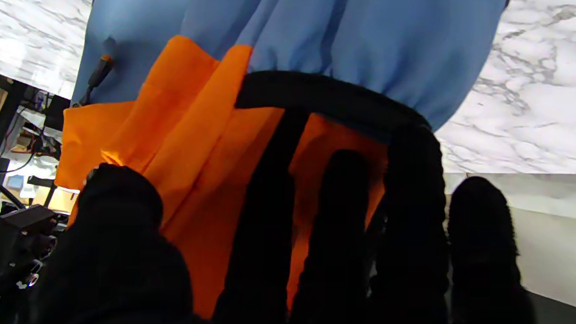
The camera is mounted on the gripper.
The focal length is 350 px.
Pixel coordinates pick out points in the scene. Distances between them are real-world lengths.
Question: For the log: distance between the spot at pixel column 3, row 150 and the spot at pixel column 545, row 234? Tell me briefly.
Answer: That's roughly 1.385 meters.

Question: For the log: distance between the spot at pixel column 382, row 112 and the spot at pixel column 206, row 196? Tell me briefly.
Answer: That's roughly 0.063 meters.

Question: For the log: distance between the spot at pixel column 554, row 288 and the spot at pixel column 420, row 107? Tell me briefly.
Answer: That's roughly 0.609 meters.

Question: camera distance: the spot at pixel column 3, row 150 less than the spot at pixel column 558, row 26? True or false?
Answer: false

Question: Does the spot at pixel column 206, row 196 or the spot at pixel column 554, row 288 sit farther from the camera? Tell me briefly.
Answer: I think the spot at pixel column 554, row 288.

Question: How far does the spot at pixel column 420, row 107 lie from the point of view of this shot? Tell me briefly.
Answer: 0.121 meters or so.

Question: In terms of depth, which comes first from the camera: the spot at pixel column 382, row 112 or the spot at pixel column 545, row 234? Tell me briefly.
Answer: the spot at pixel column 382, row 112

